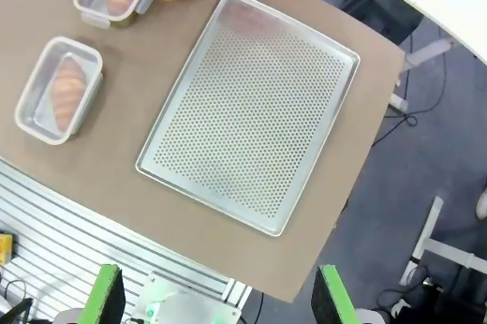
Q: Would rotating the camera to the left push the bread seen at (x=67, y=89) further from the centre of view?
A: No
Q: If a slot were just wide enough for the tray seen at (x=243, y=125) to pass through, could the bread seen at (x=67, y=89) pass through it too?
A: Yes
